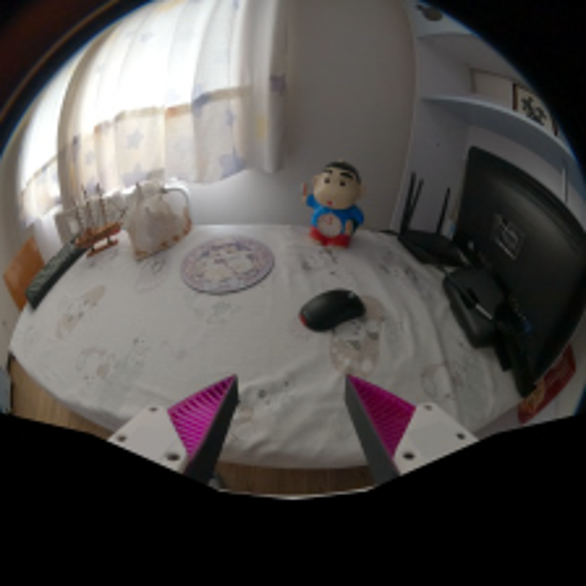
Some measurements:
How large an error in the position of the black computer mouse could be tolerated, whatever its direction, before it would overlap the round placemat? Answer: 12.7 cm
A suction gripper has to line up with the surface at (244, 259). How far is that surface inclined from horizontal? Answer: 1 degree
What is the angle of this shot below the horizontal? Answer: 44 degrees
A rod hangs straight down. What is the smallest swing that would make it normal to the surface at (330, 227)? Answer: 87 degrees
